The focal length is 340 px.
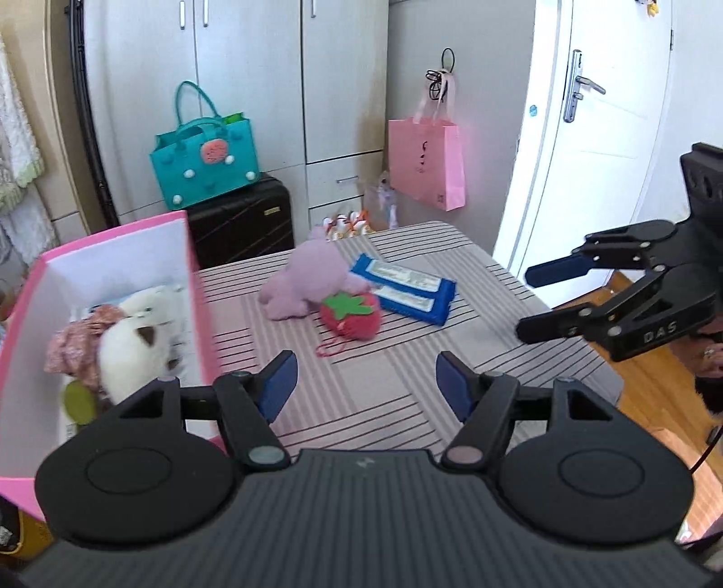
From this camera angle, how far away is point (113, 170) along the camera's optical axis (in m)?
0.798

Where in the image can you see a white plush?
(136, 344)

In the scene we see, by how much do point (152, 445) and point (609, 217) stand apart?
4.984 ft

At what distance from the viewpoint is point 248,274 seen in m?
0.427

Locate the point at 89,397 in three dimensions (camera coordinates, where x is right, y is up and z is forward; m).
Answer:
(-0.254, -0.110, 0.220)

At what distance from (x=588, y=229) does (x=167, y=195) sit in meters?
1.439

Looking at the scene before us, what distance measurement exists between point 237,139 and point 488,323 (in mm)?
805

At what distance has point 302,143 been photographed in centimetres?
112.6

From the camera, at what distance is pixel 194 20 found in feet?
2.228

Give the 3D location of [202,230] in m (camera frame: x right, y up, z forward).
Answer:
(-0.455, 0.136, 0.868)

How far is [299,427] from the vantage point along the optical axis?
26.4 cm

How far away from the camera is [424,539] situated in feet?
0.125

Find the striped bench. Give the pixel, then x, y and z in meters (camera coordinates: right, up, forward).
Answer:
(398,389), at (0.032, -0.102, 0.300)

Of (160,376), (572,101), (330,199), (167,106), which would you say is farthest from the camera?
(330,199)

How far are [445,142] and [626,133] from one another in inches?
29.66

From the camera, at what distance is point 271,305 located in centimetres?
36.0

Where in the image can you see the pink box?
(194, 290)

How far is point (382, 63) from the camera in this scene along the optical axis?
1084 millimetres

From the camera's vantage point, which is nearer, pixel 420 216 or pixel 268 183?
pixel 268 183

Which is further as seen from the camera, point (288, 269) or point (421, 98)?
point (421, 98)
